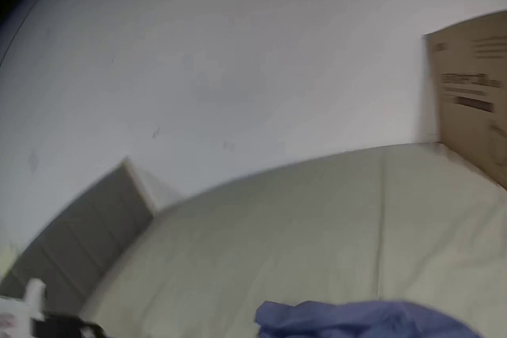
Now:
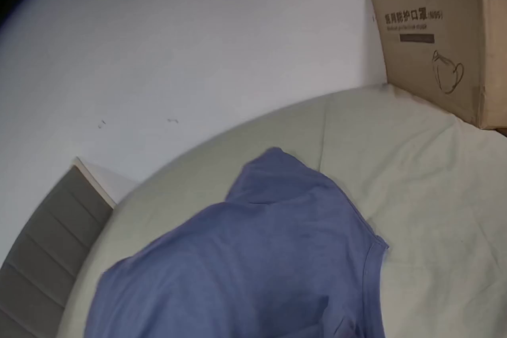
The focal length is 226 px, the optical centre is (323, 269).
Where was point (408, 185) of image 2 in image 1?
[464, 271]
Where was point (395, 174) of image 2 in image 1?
[453, 257]
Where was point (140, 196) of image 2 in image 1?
[185, 214]
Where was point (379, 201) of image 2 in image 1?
[437, 285]
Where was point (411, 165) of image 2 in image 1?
[467, 248]
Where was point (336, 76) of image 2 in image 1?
[392, 130]
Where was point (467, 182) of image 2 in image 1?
out of view
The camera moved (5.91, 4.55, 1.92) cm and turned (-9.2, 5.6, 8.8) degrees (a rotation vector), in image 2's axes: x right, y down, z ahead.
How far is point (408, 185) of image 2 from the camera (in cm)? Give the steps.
Match in image 1: (464, 271)
Lens distortion: too large to triangulate
Depth ~ 31.0 cm
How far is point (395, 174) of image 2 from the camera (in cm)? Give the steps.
Match in image 1: (453, 257)
Lens distortion: too large to triangulate
Depth ~ 33.0 cm
